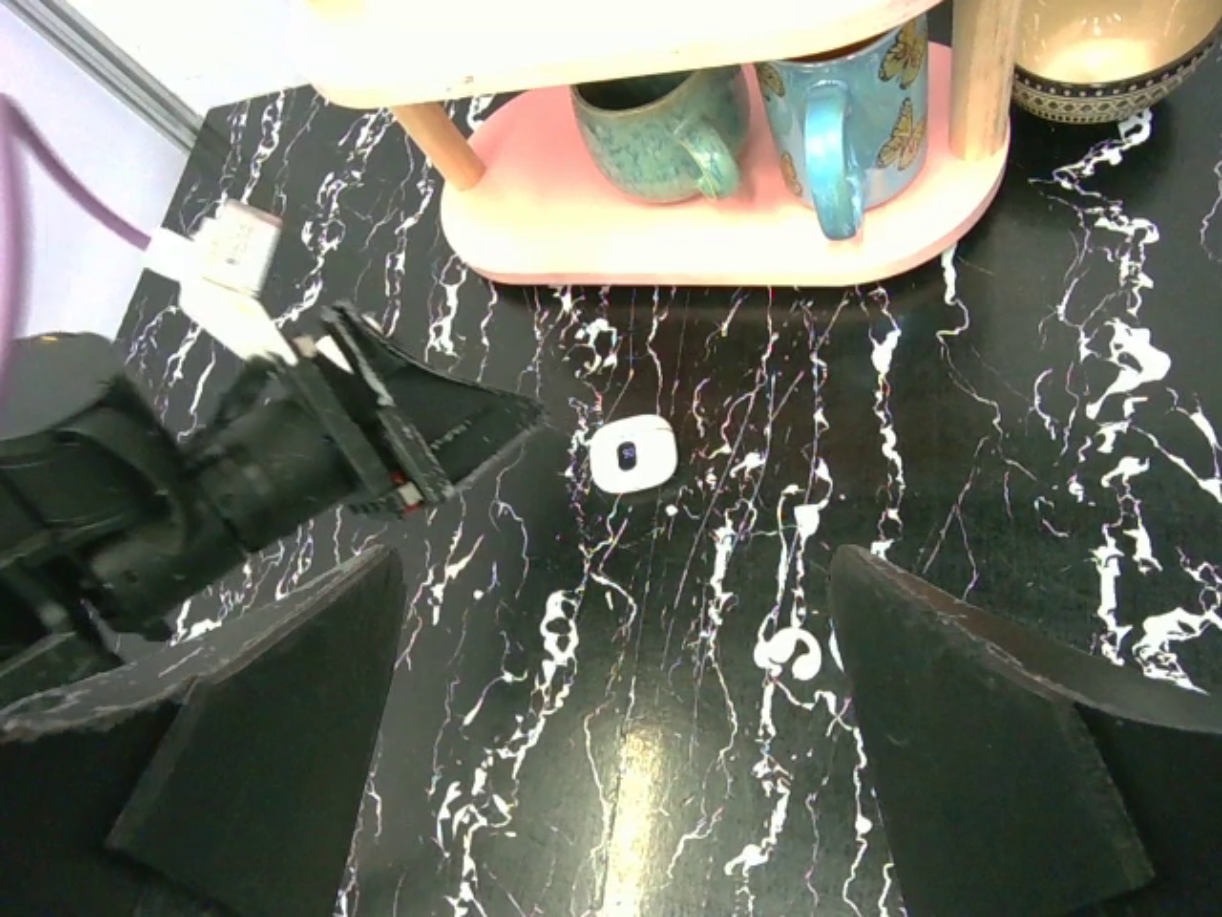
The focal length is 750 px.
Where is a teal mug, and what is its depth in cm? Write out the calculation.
Position in the image: (663, 134)
Edges: (589, 147), (746, 129)
Span in pixels = sqrt((746 - 589)**2 + (147 - 129)**2) = 158 px
Physical span ~ 9.6 cm
Distance from the camera = focal length * physical span / span in pixels = 750 * 9.6 / 158 = 45.6 cm
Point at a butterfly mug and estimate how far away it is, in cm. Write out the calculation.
Position in the image: (850, 106)
Edges: (780, 158), (926, 115)
Span in pixels = sqrt((926 - 780)**2 + (158 - 115)**2) = 152 px
Physical span ~ 7.8 cm
Distance from the camera = focal length * physical span / span in pixels = 750 * 7.8 / 152 = 38.5 cm
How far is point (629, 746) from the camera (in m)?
0.411
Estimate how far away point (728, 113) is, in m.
0.437
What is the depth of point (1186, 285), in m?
0.388
